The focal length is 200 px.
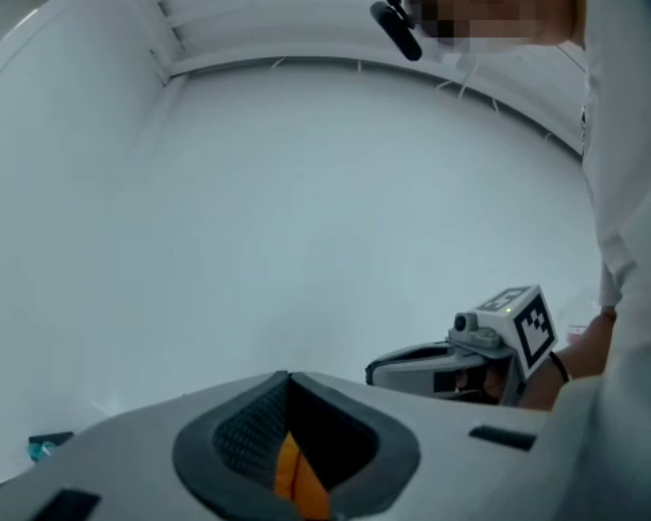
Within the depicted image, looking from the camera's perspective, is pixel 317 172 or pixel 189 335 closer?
pixel 189 335

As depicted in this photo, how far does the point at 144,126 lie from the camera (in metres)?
0.964

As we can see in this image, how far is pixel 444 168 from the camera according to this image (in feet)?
3.871

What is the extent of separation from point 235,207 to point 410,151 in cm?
108.9

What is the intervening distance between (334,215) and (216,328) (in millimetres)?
811

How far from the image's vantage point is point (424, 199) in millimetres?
1108

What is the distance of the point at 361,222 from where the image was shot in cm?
103.2

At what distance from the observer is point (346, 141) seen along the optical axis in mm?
1143

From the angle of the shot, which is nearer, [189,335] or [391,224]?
[189,335]

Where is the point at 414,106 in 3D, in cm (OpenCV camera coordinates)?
(68.0, -112.0, 128.6)

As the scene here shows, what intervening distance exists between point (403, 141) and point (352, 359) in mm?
1294

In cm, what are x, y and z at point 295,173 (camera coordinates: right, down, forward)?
(-15.0, -47.5, 105.8)

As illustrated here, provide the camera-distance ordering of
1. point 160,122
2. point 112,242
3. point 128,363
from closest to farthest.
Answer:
point 128,363 < point 112,242 < point 160,122

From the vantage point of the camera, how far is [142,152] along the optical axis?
0.995m

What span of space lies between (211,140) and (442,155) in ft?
4.842

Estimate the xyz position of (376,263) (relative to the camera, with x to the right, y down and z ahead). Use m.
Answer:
(0.249, 0.015, 0.993)

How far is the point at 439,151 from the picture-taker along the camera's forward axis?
1.209 meters

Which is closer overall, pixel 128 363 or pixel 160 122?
pixel 128 363

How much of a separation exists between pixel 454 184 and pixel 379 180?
50.7cm

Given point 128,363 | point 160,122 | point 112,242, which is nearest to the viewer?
point 128,363

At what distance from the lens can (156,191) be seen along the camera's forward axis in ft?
3.136

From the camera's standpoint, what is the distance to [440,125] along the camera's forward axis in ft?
4.175

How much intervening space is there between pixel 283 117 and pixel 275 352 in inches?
54.51
